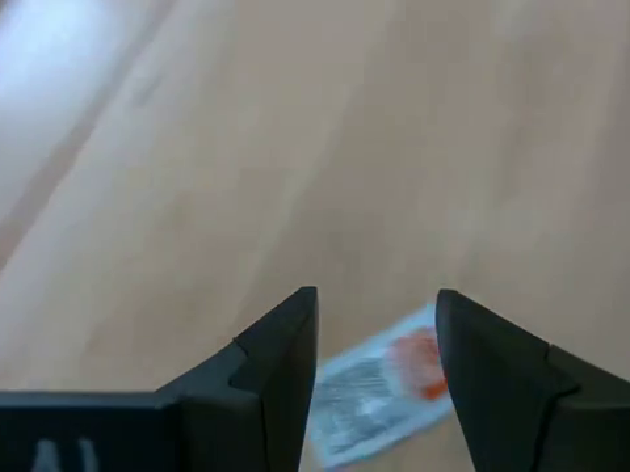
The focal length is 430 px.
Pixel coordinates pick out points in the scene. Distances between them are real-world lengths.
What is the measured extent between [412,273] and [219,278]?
0.07 meters

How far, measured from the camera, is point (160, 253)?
16.1cm

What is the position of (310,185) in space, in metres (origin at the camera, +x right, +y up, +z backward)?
(-0.001, 0.019, -0.161)

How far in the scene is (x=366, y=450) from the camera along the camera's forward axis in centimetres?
13.6

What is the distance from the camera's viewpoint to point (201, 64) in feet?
0.59

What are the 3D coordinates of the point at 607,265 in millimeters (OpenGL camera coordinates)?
(102, -10, -141)

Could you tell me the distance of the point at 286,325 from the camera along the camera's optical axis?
0.270ft

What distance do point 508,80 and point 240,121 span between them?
108mm

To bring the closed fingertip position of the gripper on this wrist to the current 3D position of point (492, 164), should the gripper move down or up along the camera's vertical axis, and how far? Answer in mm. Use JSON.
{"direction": "up", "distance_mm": 47}

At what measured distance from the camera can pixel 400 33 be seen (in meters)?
0.17

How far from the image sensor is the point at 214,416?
0.131ft

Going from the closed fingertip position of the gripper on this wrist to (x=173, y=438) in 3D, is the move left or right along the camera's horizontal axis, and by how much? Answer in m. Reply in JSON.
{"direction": "left", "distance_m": 0.030}

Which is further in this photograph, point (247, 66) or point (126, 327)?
point (247, 66)

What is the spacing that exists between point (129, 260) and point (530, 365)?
0.466ft

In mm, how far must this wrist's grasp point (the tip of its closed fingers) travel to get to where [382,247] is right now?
47

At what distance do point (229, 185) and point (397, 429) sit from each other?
106mm

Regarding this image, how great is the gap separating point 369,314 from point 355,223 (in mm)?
33

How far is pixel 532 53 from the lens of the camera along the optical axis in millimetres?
165

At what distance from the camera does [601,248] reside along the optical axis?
0.14 metres

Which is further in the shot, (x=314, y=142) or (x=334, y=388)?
(x=314, y=142)

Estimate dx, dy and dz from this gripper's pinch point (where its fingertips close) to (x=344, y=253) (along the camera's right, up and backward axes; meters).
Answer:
(-0.007, 0.014, -0.045)

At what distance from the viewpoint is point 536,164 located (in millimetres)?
153

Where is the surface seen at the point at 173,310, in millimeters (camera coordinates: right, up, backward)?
(-50, -27, -155)

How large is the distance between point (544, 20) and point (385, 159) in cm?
9.1
